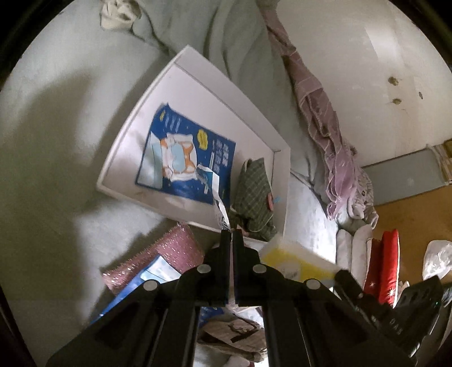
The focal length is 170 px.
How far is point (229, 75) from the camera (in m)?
0.231
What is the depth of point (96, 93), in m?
0.124
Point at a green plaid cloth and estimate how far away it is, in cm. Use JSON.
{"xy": [253, 216], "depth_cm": 20.9}
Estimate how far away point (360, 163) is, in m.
1.277
